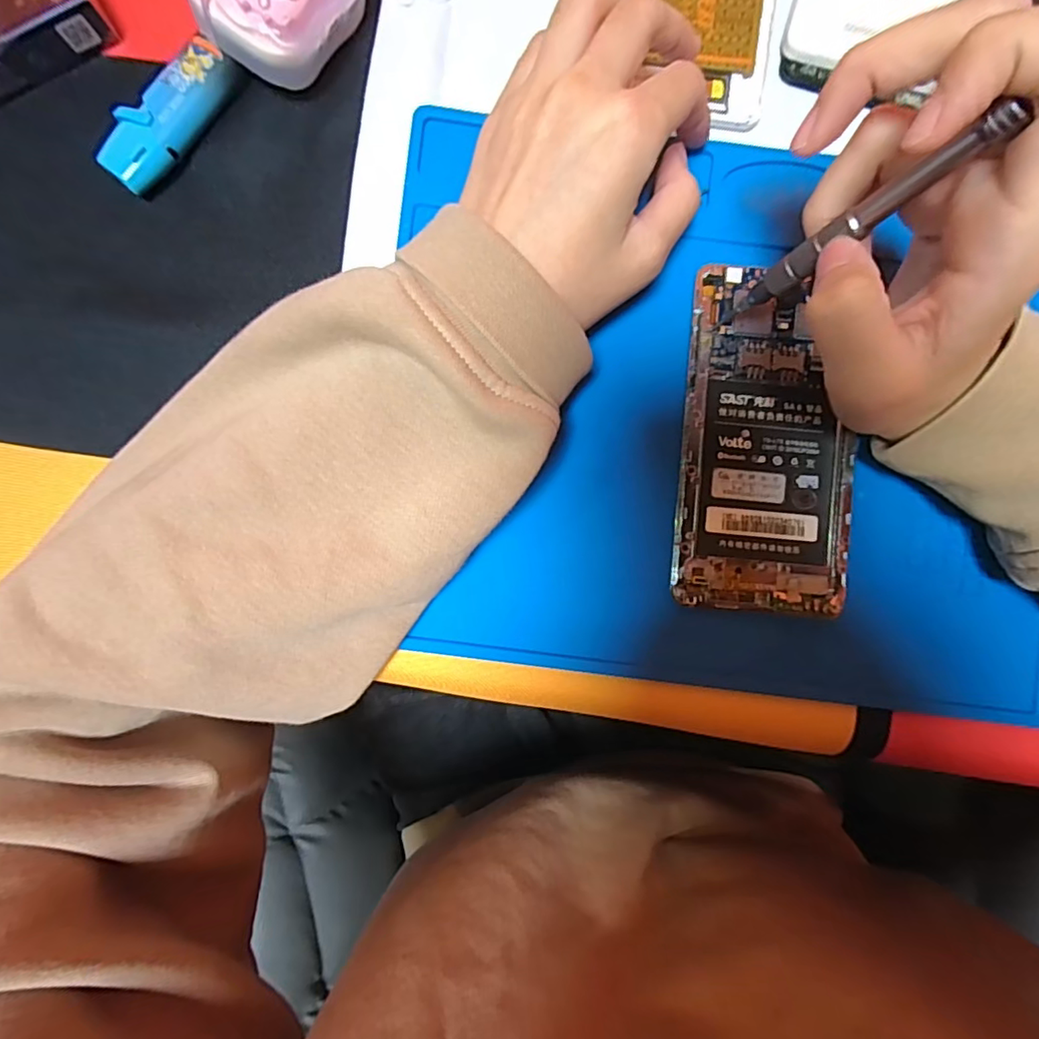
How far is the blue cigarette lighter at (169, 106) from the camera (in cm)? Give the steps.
Edge pixels: (219, 50), (111, 175)
Real size across the view ≈ 6.9 cm
Size in the image = √((219 − 111)² + (175 − 50)²) = 165 px
Focal length ≈ 540 px
Depth = focal length × real size ÷ size in the image = 540 × 6.9 ÷ 165 = 22.6 cm
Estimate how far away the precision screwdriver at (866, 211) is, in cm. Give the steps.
Edge pixels: (724, 324), (1029, 101)
Real size across the view ≈ 12.0 cm
Size in the image = √((1029 − 724)² + (324 − 101)²) = 378 px
Depth = focal length × real size ÷ size in the image = 540 × 12.0 ÷ 378 = 17.1 cm
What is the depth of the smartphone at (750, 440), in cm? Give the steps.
Edge pixels: (761, 269), (737, 611)
Real size across the view ≈ 14.2 cm
Size in the image = √((761 − 737)² + (611 − 269)²) = 343 px
Depth = focal length × real size ÷ size in the image = 540 × 14.2 ÷ 343 = 22.4 cm
